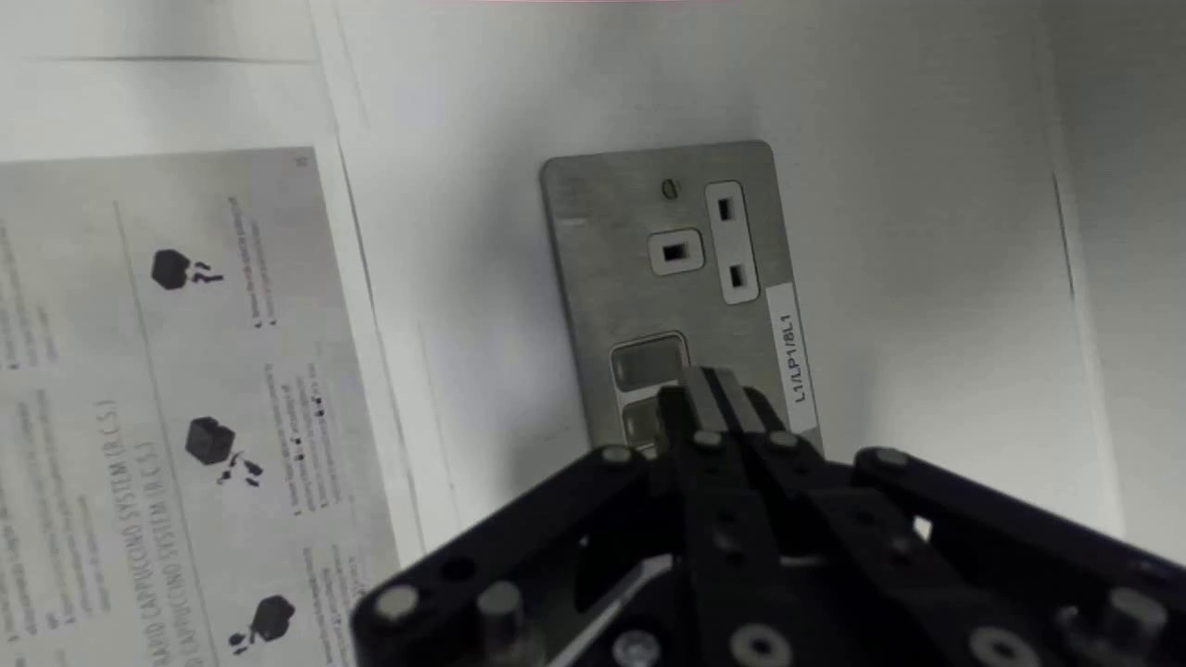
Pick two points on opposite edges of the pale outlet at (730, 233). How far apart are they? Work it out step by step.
True size ≈ 4.0 cm
Endpoints: (721, 182), (743, 302)
Size in pixels = √((743 - 721)² + (302 - 182)²) = 122 px
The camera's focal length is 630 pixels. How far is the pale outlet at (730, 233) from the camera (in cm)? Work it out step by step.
Distance = focal length · true size / size in pixels = 630 · 4.0 / 122 = 20.7 cm
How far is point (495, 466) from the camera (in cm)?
17.5
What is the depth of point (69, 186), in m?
0.14
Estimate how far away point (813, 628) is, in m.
0.07
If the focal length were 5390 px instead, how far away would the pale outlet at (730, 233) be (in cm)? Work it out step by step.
Distance = focal length · true size / size in pixels = 5390 · 4.0 / 122 = 176.7 cm
